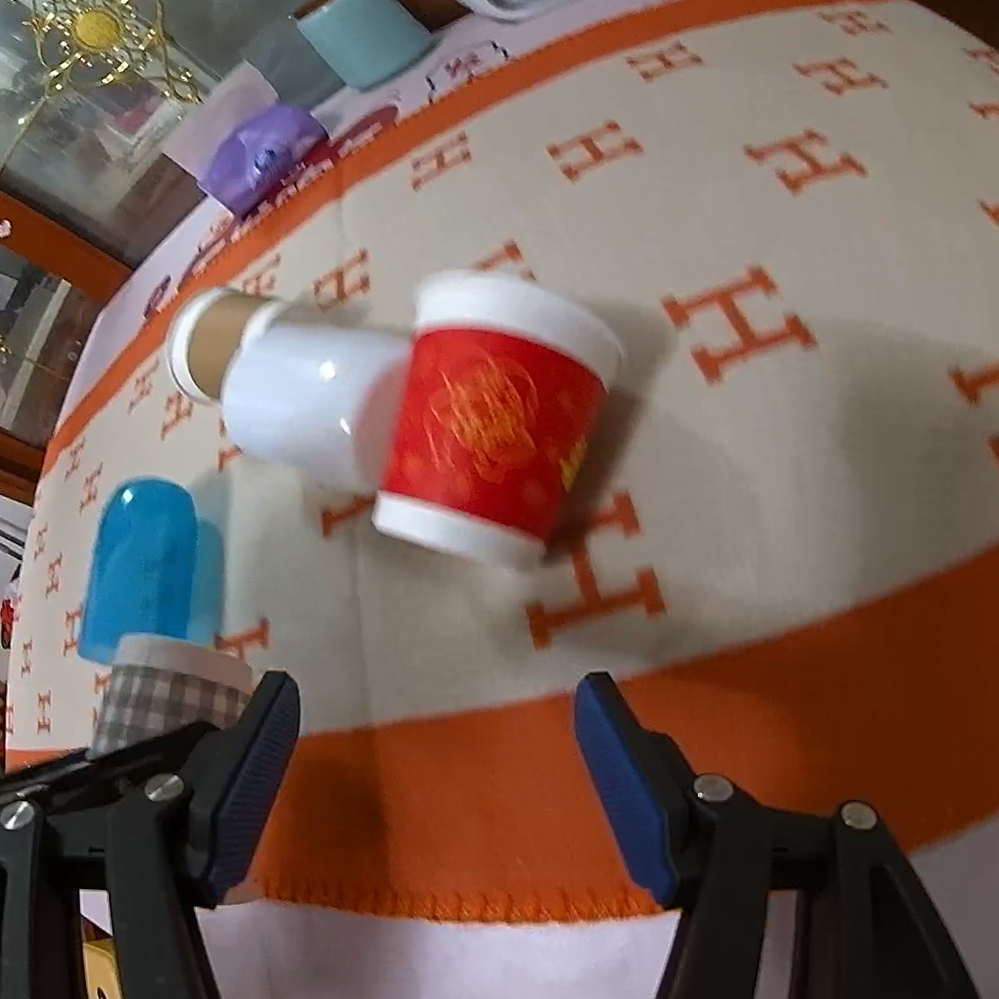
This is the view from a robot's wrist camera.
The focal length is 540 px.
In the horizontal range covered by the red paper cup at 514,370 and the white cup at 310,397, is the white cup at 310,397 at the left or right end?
Left
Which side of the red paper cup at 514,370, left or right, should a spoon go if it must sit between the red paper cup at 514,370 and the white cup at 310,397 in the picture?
Left
